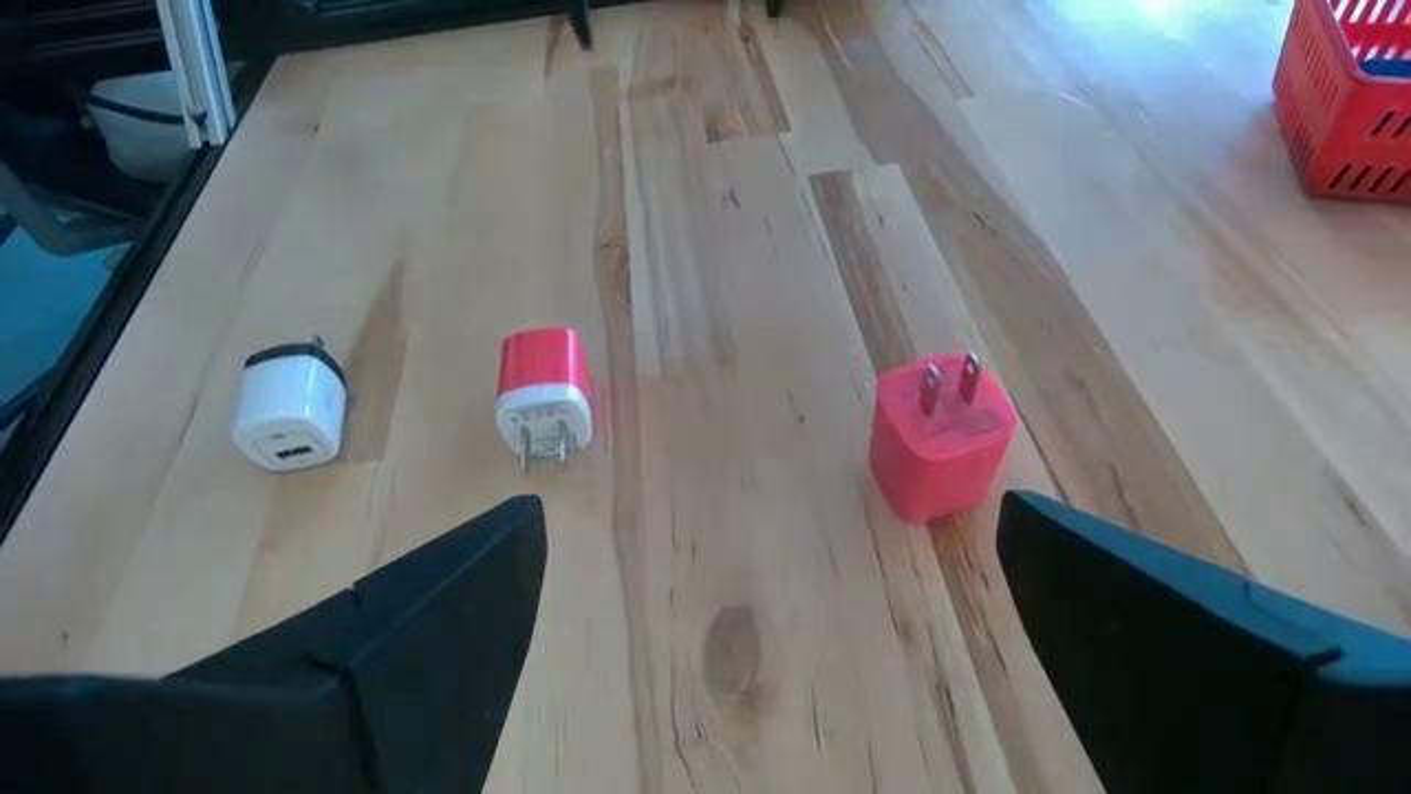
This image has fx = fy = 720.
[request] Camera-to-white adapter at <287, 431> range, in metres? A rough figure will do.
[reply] From the lens, the white adapter at <287, 431> is about 0.24 metres away.
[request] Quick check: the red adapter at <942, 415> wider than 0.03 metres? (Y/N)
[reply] Y.
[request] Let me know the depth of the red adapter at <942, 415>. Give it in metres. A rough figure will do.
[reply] The camera sees the red adapter at <942, 415> at a depth of 0.20 metres.
